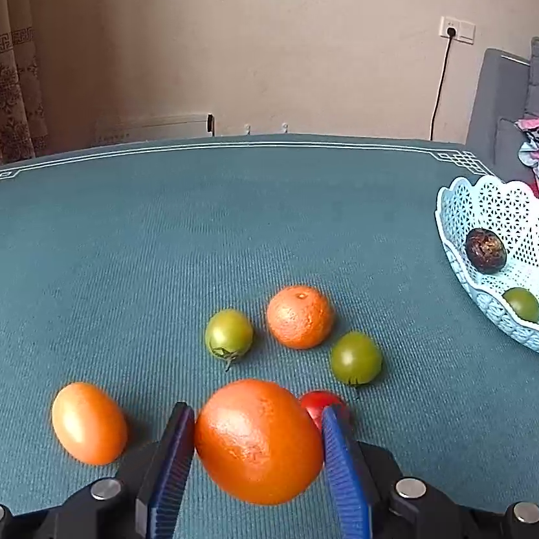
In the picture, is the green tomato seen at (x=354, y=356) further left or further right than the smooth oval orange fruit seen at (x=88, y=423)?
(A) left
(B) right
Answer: (B)
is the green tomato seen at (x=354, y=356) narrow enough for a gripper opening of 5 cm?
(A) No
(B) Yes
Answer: (B)
